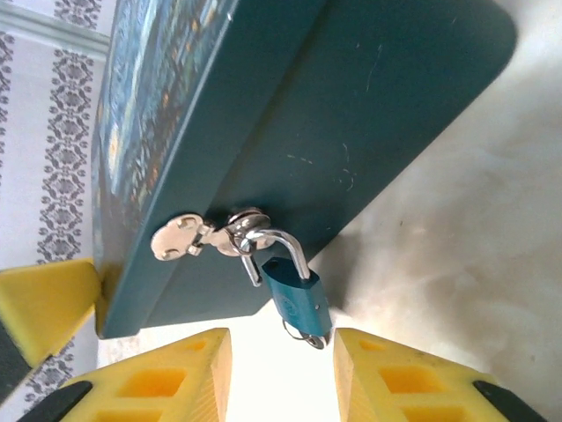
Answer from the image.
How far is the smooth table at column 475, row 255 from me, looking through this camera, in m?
The smooth table at column 475, row 255 sits about 0.093 meters away.
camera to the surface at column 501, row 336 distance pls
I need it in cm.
The camera is 8.6 centimeters from the surface at column 501, row 336.
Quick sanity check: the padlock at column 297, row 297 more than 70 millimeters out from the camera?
yes
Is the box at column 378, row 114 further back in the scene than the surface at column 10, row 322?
no
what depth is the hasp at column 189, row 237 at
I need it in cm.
I'd estimate 9.9 centimeters.
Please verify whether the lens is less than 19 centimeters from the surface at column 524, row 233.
yes
